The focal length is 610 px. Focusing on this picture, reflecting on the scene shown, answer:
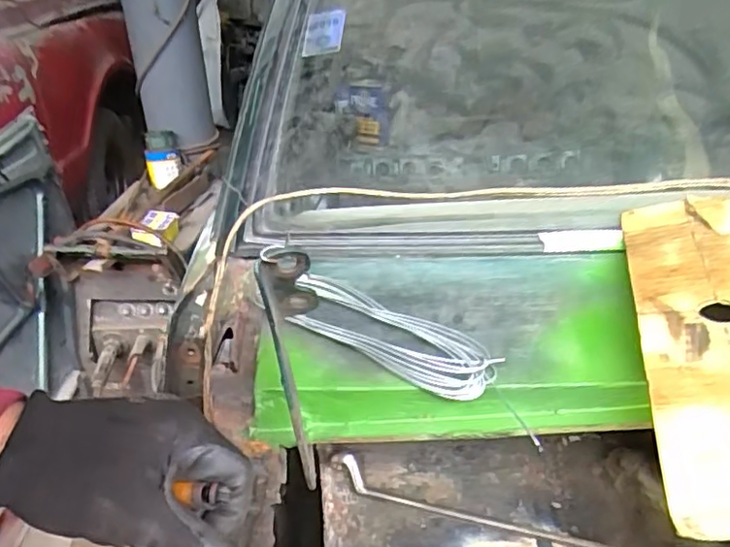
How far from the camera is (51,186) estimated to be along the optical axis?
1.898m

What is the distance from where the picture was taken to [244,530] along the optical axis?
356 mm

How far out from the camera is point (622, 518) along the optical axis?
0.474 metres

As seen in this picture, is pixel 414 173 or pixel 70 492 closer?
pixel 70 492

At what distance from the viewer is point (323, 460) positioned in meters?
0.551

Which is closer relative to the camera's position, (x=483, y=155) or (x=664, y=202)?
(x=664, y=202)

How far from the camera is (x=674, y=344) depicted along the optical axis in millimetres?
384

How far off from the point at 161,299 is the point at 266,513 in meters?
1.281

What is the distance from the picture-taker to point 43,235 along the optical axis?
1812 millimetres

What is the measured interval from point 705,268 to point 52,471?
0.428m

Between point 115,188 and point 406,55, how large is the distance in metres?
2.393

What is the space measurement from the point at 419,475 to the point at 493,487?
62 mm

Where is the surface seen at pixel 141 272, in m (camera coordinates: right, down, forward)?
(-0.562, -0.004, 1.499)

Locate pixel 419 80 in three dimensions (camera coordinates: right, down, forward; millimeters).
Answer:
(56, -200, 631)

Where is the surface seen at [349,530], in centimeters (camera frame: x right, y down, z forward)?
(-1.2, 20.6, 48.8)

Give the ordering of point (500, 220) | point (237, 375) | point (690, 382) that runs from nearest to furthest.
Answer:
1. point (690, 382)
2. point (237, 375)
3. point (500, 220)

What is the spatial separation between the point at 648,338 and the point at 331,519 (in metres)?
0.281

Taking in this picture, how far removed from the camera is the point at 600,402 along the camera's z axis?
0.416 m

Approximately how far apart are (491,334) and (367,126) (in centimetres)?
25.3

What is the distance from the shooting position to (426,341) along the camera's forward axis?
0.439 m

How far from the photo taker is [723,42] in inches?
23.26

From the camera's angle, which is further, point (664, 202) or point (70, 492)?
point (664, 202)

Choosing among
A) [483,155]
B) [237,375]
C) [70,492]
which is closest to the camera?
[70,492]
